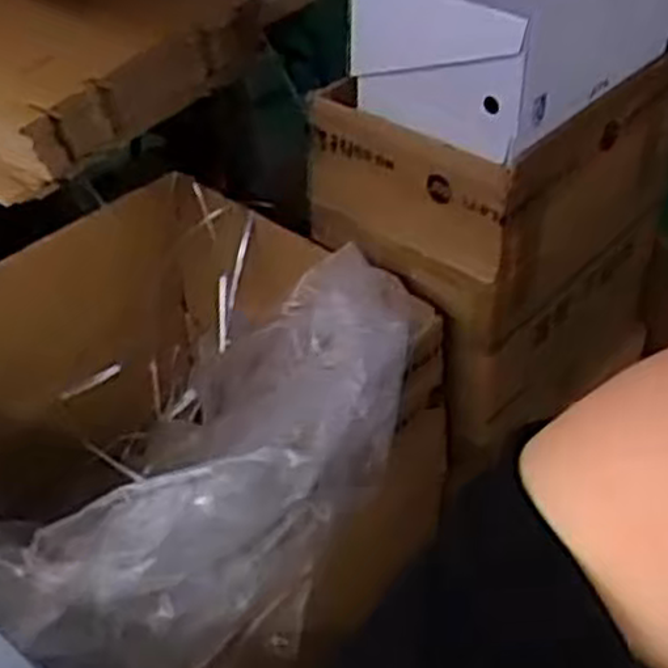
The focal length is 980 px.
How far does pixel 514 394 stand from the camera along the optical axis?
1215 mm

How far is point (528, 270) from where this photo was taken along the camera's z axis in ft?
3.583

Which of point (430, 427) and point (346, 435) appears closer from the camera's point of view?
point (346, 435)

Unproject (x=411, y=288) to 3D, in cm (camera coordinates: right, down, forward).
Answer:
(9.0, -5.2, 113.1)

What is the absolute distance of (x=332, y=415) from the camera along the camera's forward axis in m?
0.967

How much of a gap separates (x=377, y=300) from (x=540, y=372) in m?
0.287

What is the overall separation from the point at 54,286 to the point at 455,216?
0.516 m

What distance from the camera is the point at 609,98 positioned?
1072mm

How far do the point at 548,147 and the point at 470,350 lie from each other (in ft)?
0.823

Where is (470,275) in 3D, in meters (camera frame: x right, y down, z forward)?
(0.149, -0.063, 1.068)

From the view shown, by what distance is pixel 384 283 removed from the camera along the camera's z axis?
3.601ft

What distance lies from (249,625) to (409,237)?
0.451 m

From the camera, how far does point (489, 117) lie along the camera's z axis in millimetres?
972

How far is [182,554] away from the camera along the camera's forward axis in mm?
852

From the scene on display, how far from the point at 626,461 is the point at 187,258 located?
112.4 cm

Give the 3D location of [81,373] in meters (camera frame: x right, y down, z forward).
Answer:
(-0.353, 0.056, 1.369)

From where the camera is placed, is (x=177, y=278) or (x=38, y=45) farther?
(x=177, y=278)

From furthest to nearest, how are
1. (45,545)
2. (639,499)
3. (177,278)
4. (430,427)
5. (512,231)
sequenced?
(177,278)
(430,427)
(512,231)
(45,545)
(639,499)

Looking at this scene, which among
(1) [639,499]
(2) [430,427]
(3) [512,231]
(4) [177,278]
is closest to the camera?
(1) [639,499]

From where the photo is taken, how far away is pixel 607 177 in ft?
3.716

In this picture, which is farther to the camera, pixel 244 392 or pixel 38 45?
pixel 244 392

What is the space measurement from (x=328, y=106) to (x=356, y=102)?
0.107 feet

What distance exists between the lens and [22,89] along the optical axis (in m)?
0.975
